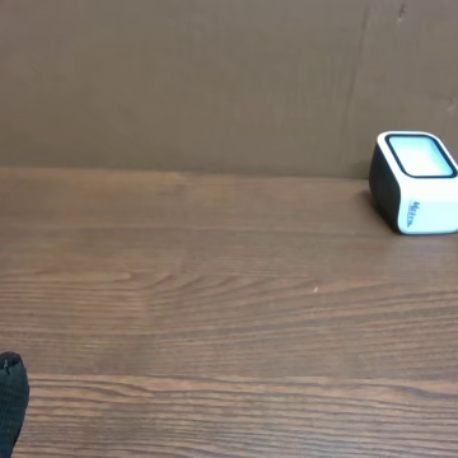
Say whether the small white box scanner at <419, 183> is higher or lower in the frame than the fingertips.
The small white box scanner at <419, 183> is higher in the frame.
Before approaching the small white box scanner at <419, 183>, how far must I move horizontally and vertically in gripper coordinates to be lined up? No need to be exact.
Go 21 centimeters right and 9 centimeters down.
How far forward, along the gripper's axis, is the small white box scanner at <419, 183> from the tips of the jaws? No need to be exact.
Approx. 38 centimeters.
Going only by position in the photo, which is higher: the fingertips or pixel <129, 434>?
In the photo, the fingertips appear higher than pixel <129, 434>.
